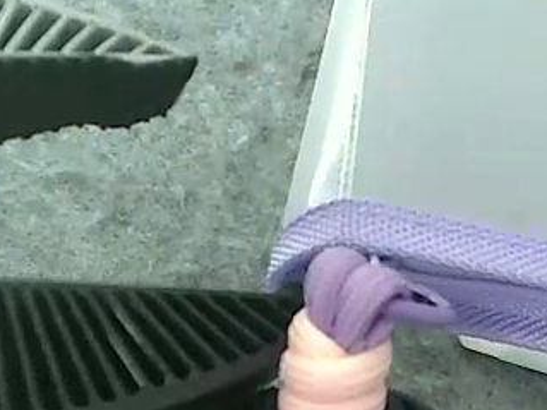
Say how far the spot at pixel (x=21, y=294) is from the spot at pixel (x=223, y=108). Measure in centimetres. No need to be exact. 16
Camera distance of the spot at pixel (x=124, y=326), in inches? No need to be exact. 5
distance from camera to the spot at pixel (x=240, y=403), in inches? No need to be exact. 5
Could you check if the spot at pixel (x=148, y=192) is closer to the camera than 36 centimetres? yes
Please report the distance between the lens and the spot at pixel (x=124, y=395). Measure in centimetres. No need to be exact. 11
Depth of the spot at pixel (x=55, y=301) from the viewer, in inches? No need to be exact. 5
